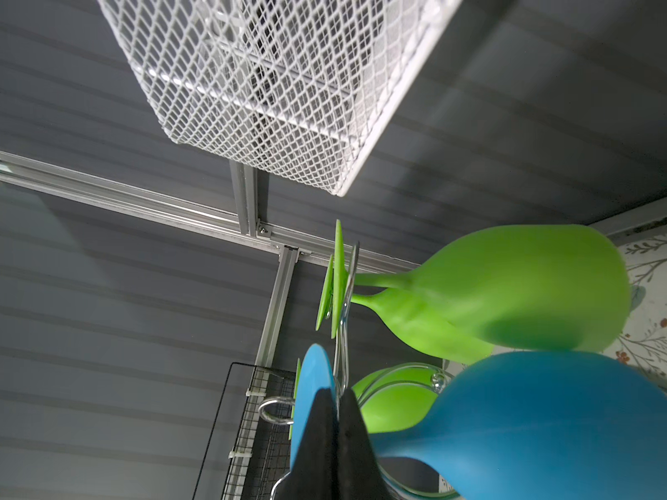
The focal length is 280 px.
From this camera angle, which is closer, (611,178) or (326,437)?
(326,437)

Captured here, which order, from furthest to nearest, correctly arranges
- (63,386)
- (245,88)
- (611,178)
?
(63,386)
(611,178)
(245,88)

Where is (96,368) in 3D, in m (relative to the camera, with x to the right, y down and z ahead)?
(-0.407, 0.191, 0.492)

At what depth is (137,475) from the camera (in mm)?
468

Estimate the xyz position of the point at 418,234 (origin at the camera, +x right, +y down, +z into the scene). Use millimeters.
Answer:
(159, -27, 522)

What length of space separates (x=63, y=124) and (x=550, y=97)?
601 mm

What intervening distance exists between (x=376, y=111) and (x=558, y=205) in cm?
37.8

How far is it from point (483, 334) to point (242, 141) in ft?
0.599

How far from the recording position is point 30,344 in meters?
0.479

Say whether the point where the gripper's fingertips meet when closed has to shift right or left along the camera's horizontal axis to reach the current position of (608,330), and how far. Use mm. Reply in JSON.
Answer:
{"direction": "right", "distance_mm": 158}

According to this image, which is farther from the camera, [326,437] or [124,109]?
[124,109]

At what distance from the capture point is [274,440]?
0.517 m

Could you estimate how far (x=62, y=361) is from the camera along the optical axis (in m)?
0.483

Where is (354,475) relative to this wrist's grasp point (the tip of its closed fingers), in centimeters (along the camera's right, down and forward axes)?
(0.5, -0.4, -3.6)

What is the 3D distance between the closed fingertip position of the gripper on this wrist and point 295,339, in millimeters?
508

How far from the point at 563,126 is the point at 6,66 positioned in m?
0.598

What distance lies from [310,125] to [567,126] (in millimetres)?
270

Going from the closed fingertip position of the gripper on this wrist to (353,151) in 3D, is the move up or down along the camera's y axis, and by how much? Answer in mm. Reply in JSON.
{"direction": "up", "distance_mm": 94}

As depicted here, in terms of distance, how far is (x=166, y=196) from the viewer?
56.2 cm

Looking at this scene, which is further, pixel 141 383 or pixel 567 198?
pixel 141 383

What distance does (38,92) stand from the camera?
352 mm

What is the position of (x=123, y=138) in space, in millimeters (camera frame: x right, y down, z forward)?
(-307, -153, 411)

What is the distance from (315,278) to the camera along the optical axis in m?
0.627

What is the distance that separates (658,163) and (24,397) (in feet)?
2.941

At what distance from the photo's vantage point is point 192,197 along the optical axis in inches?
21.58

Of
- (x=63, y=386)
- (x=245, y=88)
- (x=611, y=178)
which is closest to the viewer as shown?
(x=245, y=88)

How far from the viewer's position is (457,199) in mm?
395
